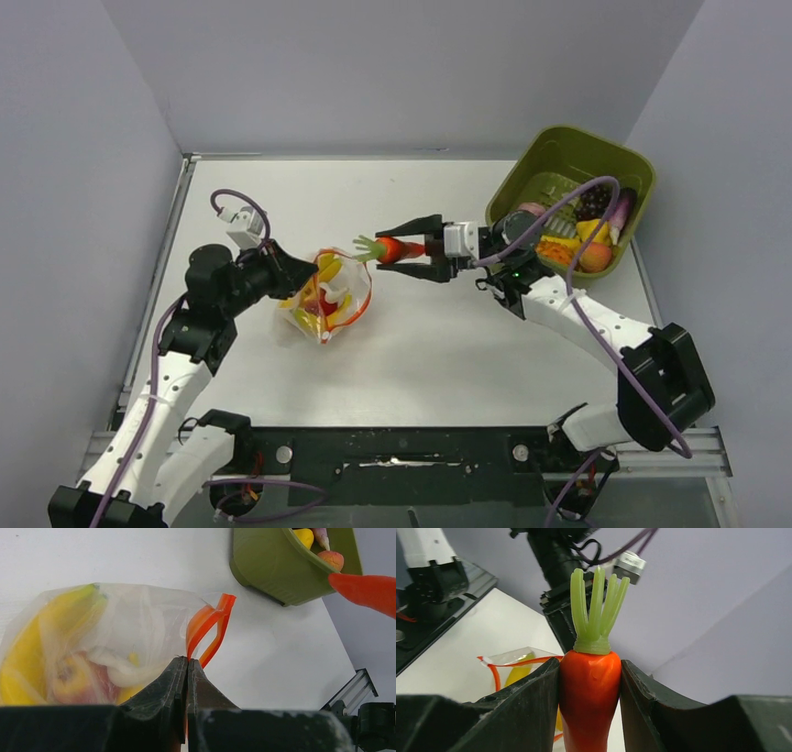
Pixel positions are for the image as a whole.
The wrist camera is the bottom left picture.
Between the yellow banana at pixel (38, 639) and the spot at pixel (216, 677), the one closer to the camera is the yellow banana at pixel (38, 639).
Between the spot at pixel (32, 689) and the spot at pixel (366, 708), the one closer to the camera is the spot at pixel (32, 689).
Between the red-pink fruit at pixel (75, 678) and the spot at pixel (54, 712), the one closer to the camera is the spot at pixel (54, 712).
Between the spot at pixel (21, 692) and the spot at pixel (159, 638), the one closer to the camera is the spot at pixel (21, 692).
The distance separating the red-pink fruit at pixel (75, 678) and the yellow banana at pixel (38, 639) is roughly 2.6 inches.
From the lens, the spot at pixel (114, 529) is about 16.4 inches away.
